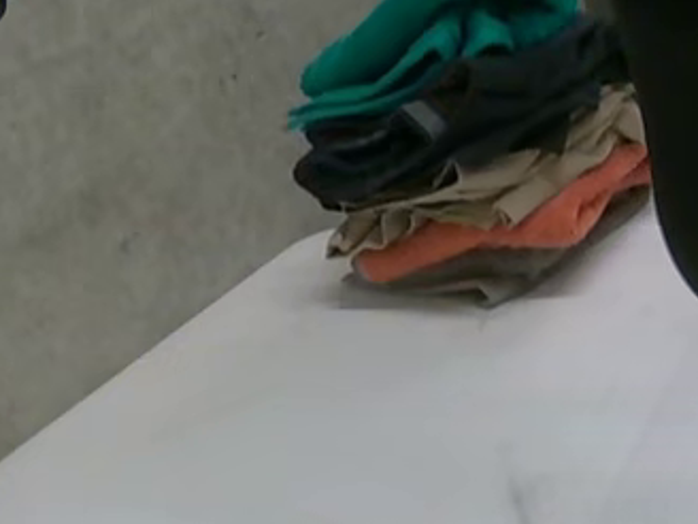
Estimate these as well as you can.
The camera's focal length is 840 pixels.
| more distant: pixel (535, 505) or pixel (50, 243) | Pixel (50, 243) |
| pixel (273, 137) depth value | 101.0 cm |
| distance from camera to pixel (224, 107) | 95.5 cm |
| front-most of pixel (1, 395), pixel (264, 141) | Pixel (1, 395) |
